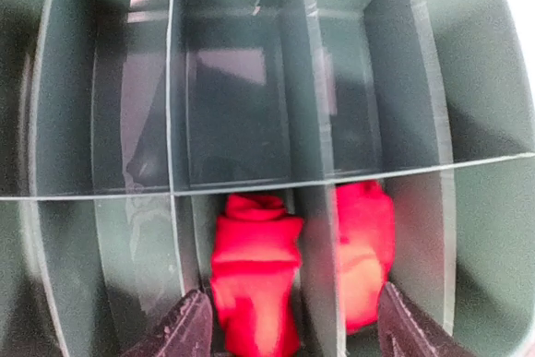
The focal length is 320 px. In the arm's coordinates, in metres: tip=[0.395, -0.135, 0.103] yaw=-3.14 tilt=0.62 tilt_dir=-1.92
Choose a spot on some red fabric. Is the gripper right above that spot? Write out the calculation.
Red fabric: pixel (256, 259)
Spot straight below the gripper: (268, 266)
Error right in the picture ~ -0.005 m
Error up in the picture ~ 0.003 m
Picture right, in the arm's axes = (cos(yaw), sin(yaw)) = (cos(-3.14), sin(-3.14)) = (-1.000, -0.002)
Picture up, in the arm's axes = (-sin(yaw), cos(yaw)) = (0.002, -1.000)
Move = error right * picture right + error up * picture up = -0.005 * (-1.000, -0.002) + 0.003 * (0.002, -1.000) = (0.005, -0.003) m
New position = tip + move = (0.395, -0.135) + (0.005, -0.003) = (0.400, -0.138) m
Distance to move = sqrt(0.005**2 + (-0.003)**2) = 0.006 m
Lined up (within 0.02 m)? 0.006 < 0.02, so yes
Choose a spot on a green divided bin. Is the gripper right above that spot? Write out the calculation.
Green divided bin: pixel (191, 61)
Spot straight below the gripper: (268, 266)
Error right in the picture ~ -0.040 m
Error up in the picture ~ 0.111 m
Picture right, in the arm's axes = (cos(yaw), sin(yaw)) = (cos(-3.14), sin(-3.14)) = (-1.000, -0.002)
Picture up, in the arm's axes = (-sin(yaw), cos(yaw)) = (0.002, -1.000)
Move = error right * picture right + error up * picture up = -0.040 * (-1.000, -0.002) + 0.111 * (0.002, -1.000) = (0.040, -0.111) m
New position = tip + move = (0.395, -0.135) + (0.040, -0.111) = (0.435, -0.246) m
Distance to move = sqrt(0.040**2 + (-0.111)**2) = 0.118 m
Lined up (within 0.02 m)? 0.118 >= 0.02, so no
